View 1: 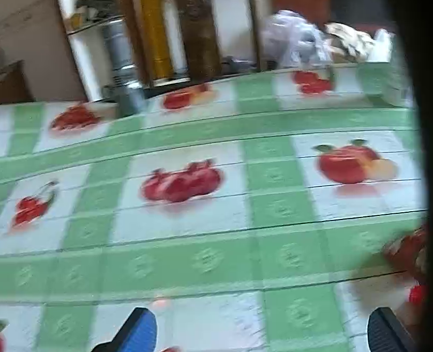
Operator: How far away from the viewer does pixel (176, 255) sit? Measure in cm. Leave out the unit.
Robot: 26.2
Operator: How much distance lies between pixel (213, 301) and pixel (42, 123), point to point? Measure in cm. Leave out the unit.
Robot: 43.8
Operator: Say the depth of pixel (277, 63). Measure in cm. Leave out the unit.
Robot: 131.0
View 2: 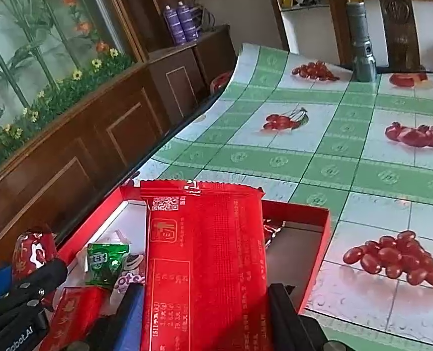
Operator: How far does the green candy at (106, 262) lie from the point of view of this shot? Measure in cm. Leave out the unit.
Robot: 27.0
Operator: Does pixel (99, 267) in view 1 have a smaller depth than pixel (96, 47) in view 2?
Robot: Yep
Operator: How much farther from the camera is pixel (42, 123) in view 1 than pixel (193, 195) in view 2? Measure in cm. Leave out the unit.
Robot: 34.5
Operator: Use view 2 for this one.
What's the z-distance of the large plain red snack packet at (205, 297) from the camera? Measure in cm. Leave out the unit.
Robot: 10.4
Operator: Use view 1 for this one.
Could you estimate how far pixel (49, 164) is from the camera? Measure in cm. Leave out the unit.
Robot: 42.0
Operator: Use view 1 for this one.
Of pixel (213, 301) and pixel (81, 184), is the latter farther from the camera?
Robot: Yep
